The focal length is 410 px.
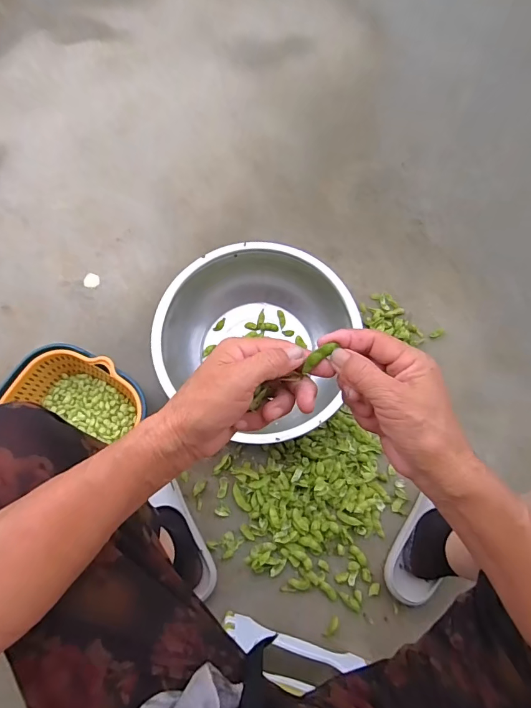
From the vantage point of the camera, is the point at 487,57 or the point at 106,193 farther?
the point at 487,57

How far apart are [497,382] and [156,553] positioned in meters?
0.711

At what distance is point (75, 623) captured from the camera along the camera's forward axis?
1.086 ft

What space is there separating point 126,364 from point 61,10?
98.1 cm

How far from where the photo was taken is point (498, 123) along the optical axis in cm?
109.9

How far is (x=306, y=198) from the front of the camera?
918 mm

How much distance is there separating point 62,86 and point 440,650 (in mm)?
1293

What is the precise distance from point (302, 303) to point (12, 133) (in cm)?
77.1

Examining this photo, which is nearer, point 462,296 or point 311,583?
point 311,583

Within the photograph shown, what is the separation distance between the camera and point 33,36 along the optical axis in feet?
3.393

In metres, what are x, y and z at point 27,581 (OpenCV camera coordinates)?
(-0.157, 0.150, 0.269)

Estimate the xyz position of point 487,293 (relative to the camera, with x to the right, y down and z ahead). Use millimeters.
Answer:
(456, -125, 842)

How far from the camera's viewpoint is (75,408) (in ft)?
2.433

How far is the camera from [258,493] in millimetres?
721

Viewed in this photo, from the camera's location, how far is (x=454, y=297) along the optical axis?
843mm

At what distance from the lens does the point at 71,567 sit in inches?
11.42

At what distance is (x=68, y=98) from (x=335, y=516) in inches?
43.31

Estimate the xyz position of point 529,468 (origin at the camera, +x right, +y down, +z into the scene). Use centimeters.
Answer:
(47.1, 20.4, 72.9)

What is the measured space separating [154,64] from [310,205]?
1.814ft

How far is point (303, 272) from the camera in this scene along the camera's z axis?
753 millimetres

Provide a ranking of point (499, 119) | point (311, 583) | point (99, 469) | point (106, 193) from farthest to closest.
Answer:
1. point (499, 119)
2. point (106, 193)
3. point (311, 583)
4. point (99, 469)

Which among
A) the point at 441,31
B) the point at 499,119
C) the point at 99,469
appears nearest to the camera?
the point at 99,469

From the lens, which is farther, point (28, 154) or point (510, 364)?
point (28, 154)
